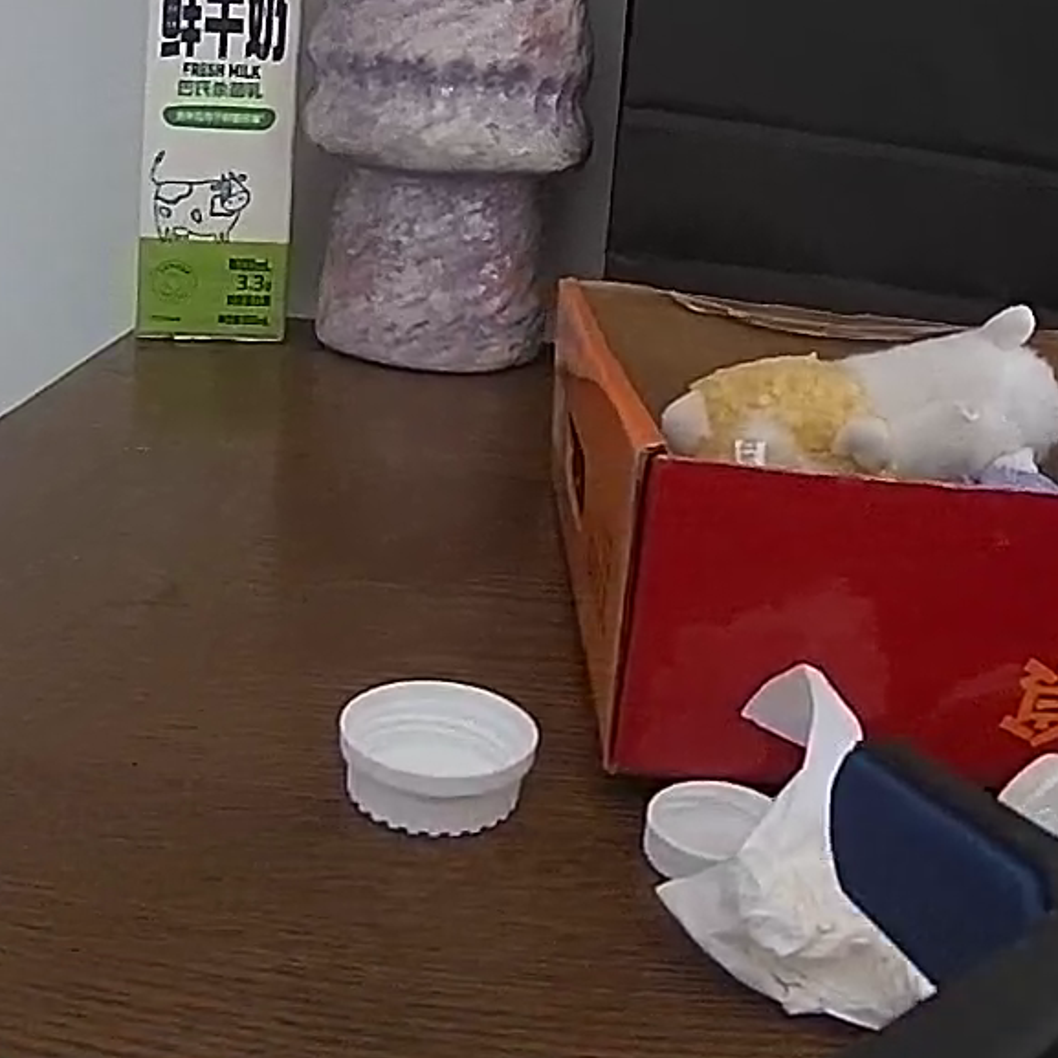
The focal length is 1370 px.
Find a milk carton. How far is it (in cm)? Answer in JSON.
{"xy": [220, 26], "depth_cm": 61.5}
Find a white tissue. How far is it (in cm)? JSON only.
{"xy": [771, 912], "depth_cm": 21.5}
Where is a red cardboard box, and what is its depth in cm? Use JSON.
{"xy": [994, 629], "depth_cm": 26.4}
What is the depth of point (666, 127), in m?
0.583
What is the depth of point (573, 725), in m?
0.320
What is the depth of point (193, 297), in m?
0.648
